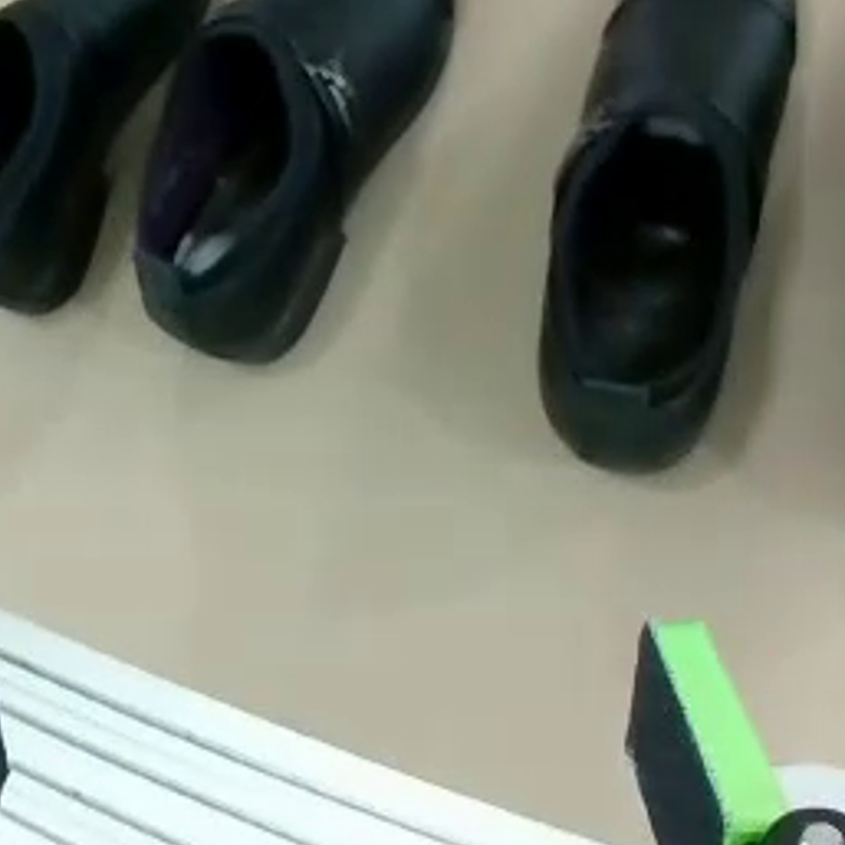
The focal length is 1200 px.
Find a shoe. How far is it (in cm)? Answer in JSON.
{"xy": [665, 172], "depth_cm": 43.6}
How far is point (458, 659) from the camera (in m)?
0.483
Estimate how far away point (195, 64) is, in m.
0.489
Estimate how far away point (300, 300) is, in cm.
51.4
